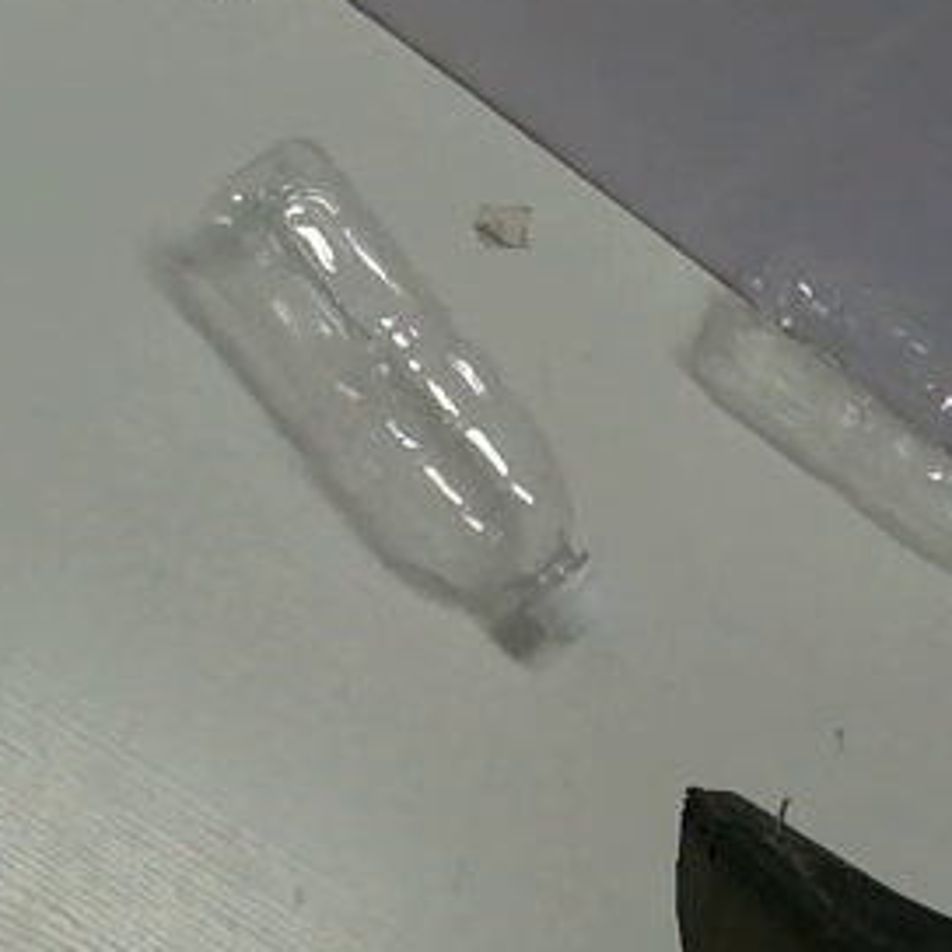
The longest measurement of the bottle located at (302, 288) is around 23 centimeters.
